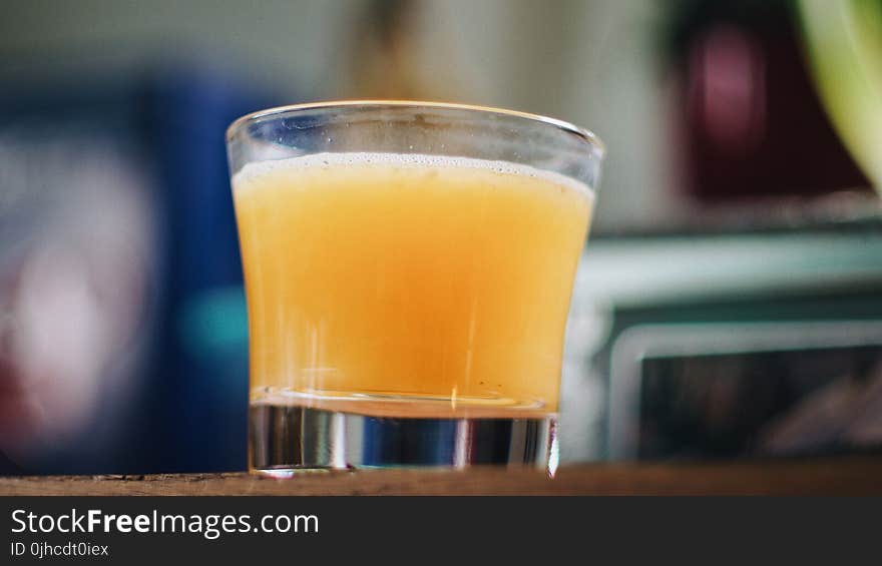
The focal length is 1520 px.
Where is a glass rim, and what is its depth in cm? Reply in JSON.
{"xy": [443, 105], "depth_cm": 34.3}
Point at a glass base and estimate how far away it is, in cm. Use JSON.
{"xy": [393, 442], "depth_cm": 32.4}
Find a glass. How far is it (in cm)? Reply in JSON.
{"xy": [408, 281], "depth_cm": 34.5}
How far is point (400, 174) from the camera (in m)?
0.349
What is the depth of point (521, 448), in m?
0.339
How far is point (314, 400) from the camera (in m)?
0.338
